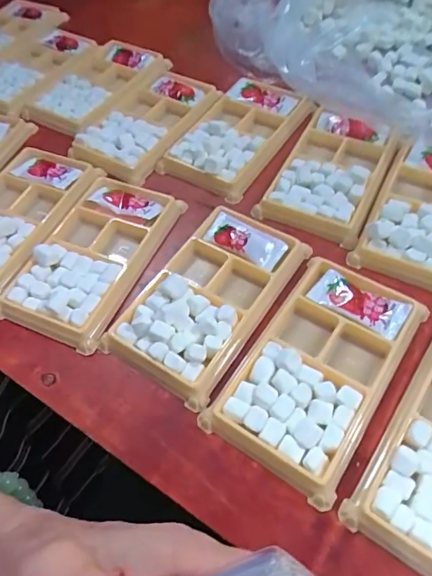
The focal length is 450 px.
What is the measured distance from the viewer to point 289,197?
1.122 feet

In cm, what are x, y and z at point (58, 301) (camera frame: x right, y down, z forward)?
(-10.3, 0.9, 29.9)

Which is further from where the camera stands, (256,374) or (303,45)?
(303,45)

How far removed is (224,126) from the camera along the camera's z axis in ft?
1.27

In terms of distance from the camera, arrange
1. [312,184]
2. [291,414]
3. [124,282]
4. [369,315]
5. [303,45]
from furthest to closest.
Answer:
[303,45]
[312,184]
[124,282]
[369,315]
[291,414]

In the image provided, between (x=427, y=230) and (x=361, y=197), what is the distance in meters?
0.05

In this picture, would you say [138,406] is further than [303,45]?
No

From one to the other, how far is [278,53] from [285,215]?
188 millimetres

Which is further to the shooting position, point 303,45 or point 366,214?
point 303,45

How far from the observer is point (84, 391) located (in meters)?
0.27

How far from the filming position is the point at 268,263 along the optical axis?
0.31 metres

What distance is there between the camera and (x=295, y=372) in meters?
0.26

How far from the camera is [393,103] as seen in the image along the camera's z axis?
15.39 inches

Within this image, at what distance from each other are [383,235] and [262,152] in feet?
0.41

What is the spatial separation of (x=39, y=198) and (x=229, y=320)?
0.662 feet

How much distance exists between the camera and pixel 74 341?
28.6 centimetres

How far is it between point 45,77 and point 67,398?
35.7 cm

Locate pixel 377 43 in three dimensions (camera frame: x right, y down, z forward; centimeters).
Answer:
(15.8, -23.8, 44.3)

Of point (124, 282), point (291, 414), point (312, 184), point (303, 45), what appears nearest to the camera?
point (291, 414)

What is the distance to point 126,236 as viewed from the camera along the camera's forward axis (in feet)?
1.10

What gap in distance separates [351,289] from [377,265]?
3.1cm

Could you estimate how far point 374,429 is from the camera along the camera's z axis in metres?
0.25

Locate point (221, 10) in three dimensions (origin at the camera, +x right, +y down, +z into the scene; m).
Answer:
(0.005, -0.286, 0.469)
